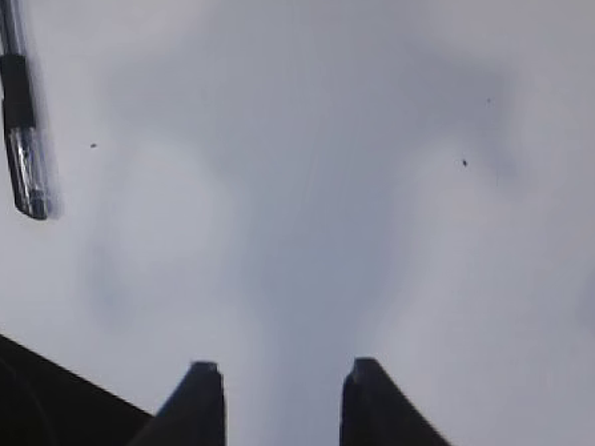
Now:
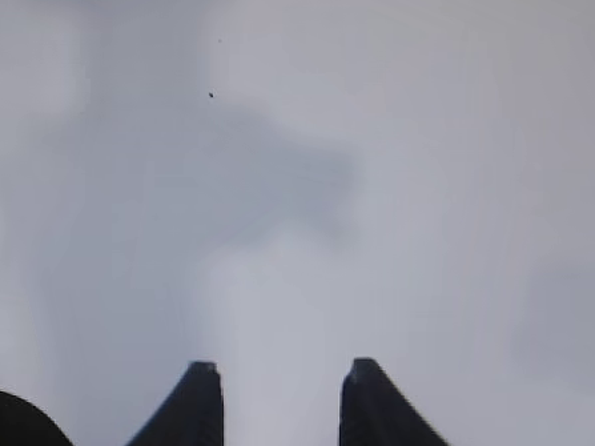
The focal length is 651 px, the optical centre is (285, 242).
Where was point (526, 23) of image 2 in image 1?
out of view
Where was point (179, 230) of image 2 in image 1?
[389, 314]
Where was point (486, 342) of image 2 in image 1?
out of view
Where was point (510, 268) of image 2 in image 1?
out of view
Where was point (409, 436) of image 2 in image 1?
on the gripper
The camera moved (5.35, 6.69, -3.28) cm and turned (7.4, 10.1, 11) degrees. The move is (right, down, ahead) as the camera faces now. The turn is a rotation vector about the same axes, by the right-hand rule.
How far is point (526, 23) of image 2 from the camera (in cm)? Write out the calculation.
Match in image 1: out of view, so can't triangulate
Depth by eye: about 32.4 cm
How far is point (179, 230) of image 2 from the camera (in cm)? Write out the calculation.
Match in image 1: (389, 314)
Lens distortion: small
With the camera's turn undone = (389, 314) rotated by (-7.4, -10.1, -11) degrees = (295, 388)
Shift in y = 388 - 230 = 158 px
Pixels from centre = 388 - 242 = 146 px
Depth = (focal length * move down - pixels from centre * move ahead) / shift = (651 * 6.69 - 146 * (-3.28)) / 158 = (4355.19 - (-478.88)) / 158 = 4834.07 / 158 = 30.6 cm
